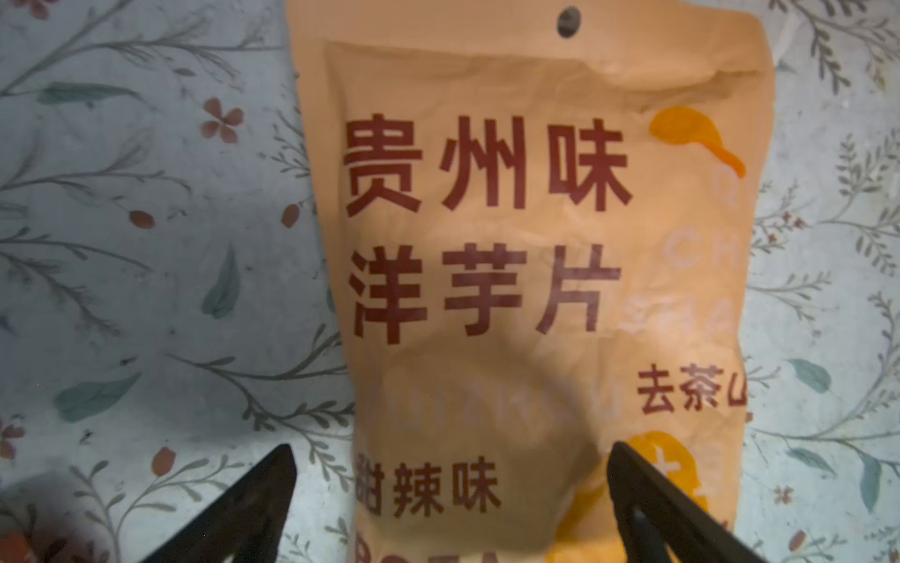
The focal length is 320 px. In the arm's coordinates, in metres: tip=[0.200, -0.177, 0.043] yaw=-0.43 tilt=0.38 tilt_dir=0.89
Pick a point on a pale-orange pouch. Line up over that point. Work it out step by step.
Pale-orange pouch: pixel (536, 171)
Spot straight below the gripper: (446, 456)
Gap right in the picture: about 0.026 m
Gap up in the picture: about 0.080 m
Picture right, in the arm's axes = (cos(yaw), sin(yaw)) = (cos(-0.43), sin(-0.43)) = (0.909, -0.417)
Picture up, in the arm's axes = (-sin(yaw), cos(yaw)) = (0.417, 0.909)
Move = gap right * picture right + gap up * picture up = 0.026 * (0.909, -0.417) + 0.080 * (0.417, 0.909) = (0.057, 0.062) m
Target = tip + move = (0.200, -0.177) + (0.057, 0.062) = (0.257, -0.115) m
Distance to move = sqrt(0.057^2 + 0.062^2) = 0.084 m
Lined up before the move (within 0.02 m)? 0.084 >= 0.02, so no
